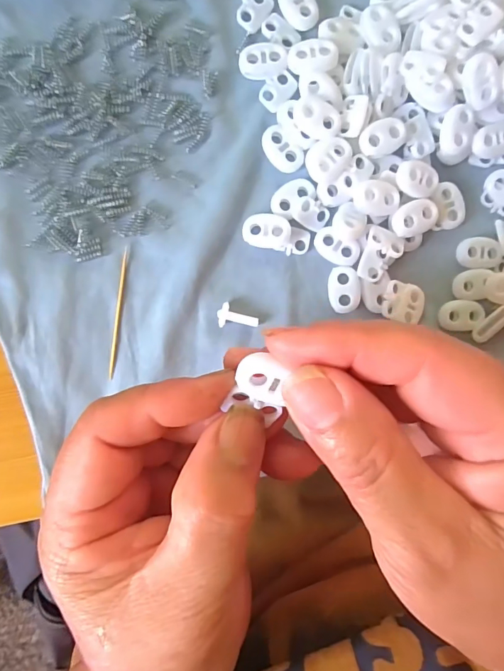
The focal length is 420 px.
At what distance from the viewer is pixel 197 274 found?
19.5 cm

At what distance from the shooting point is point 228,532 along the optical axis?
0.11 metres

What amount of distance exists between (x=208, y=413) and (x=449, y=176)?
0.17 m

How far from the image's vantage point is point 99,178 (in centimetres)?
19.0

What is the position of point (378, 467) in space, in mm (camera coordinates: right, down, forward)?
(32, 33, 105)

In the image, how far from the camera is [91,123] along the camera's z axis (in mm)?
189

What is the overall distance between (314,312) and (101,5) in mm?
169

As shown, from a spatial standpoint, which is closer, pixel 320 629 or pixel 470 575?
pixel 470 575

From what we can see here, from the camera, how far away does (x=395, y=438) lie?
0.11 meters

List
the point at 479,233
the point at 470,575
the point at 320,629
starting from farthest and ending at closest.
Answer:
the point at 479,233 → the point at 320,629 → the point at 470,575

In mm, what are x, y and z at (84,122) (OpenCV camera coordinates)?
(-75, -96, 188)

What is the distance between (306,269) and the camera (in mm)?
204

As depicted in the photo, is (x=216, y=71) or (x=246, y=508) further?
(x=216, y=71)

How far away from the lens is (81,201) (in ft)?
0.62

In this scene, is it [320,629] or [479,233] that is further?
[479,233]

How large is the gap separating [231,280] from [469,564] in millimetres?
143

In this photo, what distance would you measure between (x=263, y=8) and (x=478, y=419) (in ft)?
0.66

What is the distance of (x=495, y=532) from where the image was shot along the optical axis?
105mm

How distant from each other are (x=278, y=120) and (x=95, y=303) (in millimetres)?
119

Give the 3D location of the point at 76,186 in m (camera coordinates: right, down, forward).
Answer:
(-0.079, -0.067, 0.190)

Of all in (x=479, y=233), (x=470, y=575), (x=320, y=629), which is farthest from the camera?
(x=479, y=233)

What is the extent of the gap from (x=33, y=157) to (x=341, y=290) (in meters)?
0.15

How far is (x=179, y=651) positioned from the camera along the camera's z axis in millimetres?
116
